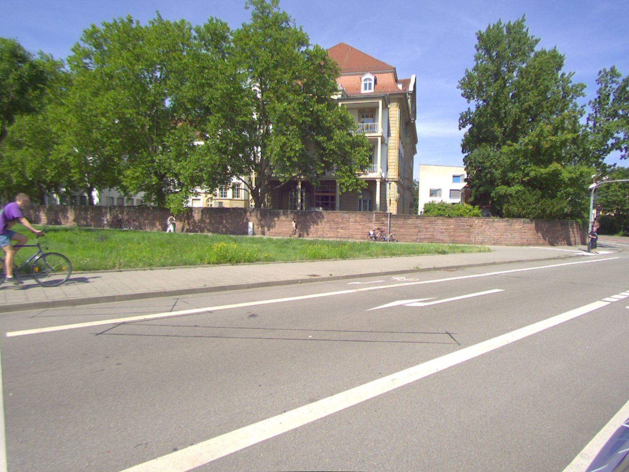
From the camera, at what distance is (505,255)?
2093cm

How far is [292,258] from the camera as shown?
14.3 meters

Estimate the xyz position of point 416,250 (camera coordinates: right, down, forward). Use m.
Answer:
(4.96, 0.66, 18.90)

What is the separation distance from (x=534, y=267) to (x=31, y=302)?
16930mm

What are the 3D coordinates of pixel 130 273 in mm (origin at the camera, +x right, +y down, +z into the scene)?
(-4850, 939, 10377)

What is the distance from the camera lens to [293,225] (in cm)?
3199

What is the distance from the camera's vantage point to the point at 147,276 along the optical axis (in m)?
9.87

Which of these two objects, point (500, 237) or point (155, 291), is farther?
point (500, 237)

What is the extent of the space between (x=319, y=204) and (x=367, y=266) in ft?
107

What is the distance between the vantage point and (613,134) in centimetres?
3218

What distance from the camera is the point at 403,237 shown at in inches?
1243

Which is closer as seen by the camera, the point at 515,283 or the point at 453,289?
the point at 453,289

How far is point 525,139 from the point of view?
32757mm

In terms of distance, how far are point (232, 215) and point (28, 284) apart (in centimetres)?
2706

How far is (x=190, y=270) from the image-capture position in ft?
37.0

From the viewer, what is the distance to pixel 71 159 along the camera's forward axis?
35.4m

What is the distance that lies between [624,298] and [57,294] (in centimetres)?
1198

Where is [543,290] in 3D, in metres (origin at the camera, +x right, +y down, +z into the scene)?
(5.85, 1.33, 9.91)

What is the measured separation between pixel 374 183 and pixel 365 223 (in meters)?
13.4

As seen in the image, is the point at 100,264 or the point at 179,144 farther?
the point at 179,144

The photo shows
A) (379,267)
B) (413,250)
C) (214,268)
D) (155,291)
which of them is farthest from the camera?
(413,250)

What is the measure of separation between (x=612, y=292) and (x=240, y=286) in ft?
30.6

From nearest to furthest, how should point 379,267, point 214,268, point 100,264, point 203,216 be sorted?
1. point 100,264
2. point 214,268
3. point 379,267
4. point 203,216
